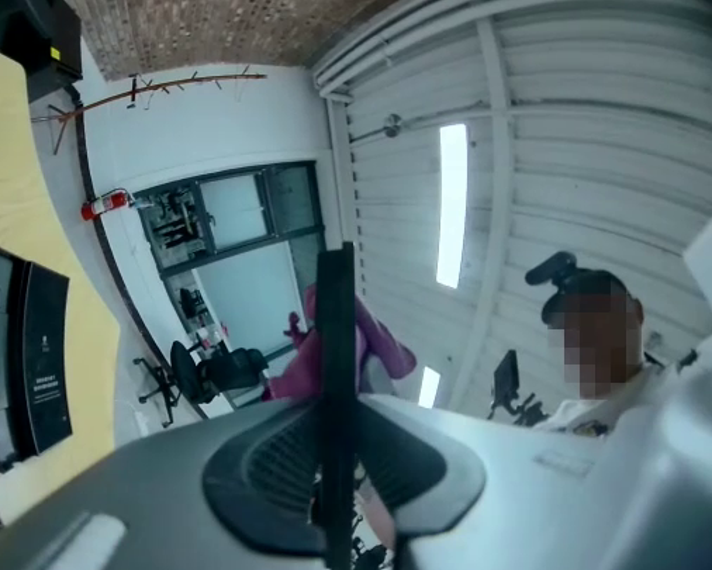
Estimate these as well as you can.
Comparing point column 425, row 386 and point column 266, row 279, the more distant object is point column 266, row 279.
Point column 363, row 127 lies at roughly 2.15 m from the camera.
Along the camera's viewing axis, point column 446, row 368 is 2.32 m out.
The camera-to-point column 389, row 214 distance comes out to 2.35 m.
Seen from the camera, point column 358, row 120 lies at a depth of 2.16 m.
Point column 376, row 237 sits 2.62 m from the camera.
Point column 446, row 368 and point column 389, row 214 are 1.89 m apart.
